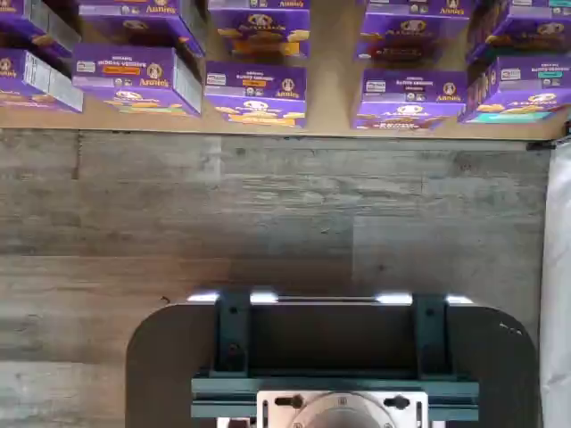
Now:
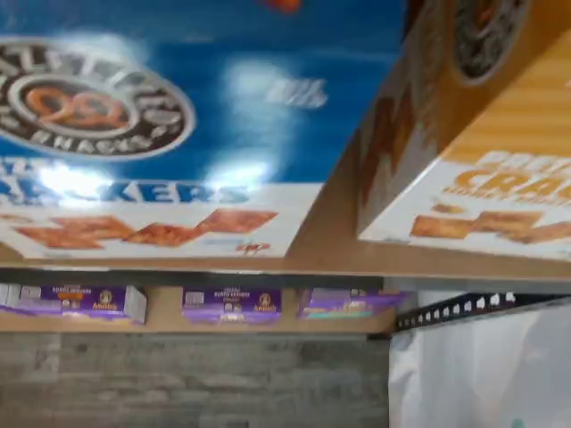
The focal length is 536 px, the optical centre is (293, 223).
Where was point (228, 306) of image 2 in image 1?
[411, 95]
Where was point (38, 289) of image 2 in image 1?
[223, 76]
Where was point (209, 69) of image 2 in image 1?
out of view
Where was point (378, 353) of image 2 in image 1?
[538, 163]
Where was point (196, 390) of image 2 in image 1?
[350, 193]
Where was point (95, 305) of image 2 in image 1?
[278, 93]
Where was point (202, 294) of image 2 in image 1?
[383, 82]
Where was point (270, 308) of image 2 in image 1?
[454, 99]
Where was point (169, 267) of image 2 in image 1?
out of view
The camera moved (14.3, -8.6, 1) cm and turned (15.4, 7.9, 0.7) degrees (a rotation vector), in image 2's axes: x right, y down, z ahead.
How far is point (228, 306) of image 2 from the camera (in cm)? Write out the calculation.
Match in image 1: (411, 95)
Lens distortion: small
Corrected for the turn = (411, 95) rotated by (-15.4, -7.9, -0.7) degrees = (332, 242)
Shift in x = 332 - 228 = 104 px
Pixels from centre = 332 - 293 = 39 px
Depth = (focal length · move right - pixels from centre · move ahead) / shift = (536 · 14.3 - 39 · 1) / 104 = (7664.8 - 39) / 104 = 7625.8 / 104 = 73.3 cm
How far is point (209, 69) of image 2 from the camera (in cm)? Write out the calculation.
Match in image 1: out of view, so can't triangulate
Depth by eye ≈ 11.3 cm
